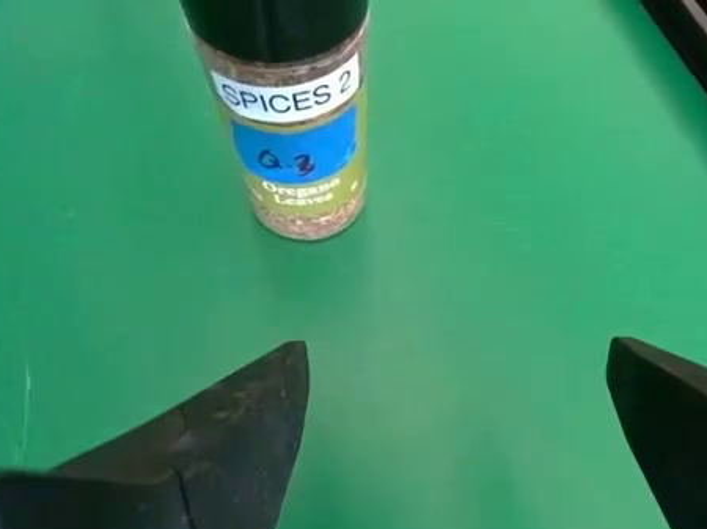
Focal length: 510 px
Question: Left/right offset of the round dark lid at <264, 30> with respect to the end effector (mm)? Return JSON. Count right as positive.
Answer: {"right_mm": -41}

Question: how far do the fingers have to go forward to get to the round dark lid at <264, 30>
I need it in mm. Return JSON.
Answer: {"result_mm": 29}

